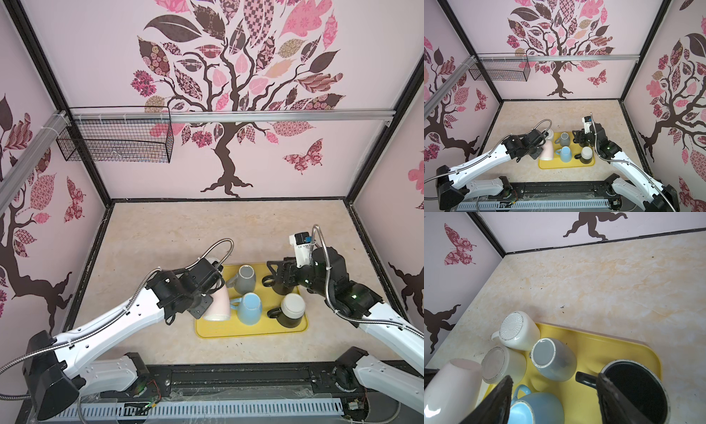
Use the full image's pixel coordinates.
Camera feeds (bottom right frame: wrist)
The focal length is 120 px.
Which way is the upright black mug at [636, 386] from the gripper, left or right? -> Right.
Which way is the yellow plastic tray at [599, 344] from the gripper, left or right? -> Right.
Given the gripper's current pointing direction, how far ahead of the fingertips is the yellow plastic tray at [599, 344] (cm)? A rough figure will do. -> 17 cm.
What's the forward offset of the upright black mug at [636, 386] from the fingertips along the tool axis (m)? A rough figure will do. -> 0.04 m.
